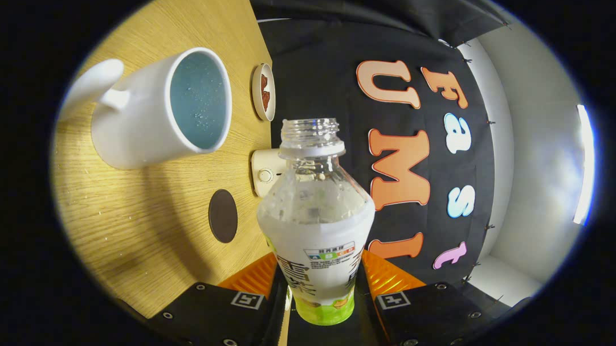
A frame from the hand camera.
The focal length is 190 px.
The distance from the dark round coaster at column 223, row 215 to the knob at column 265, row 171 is 6.4 inches.
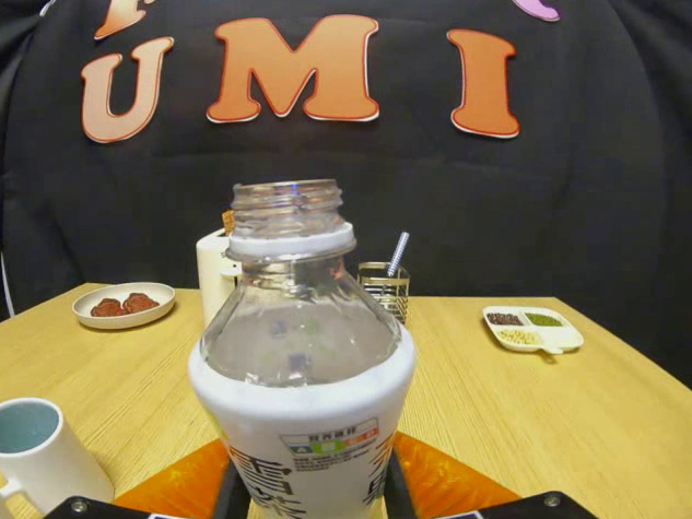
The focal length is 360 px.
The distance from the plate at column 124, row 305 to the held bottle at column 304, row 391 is 21.8 inches.
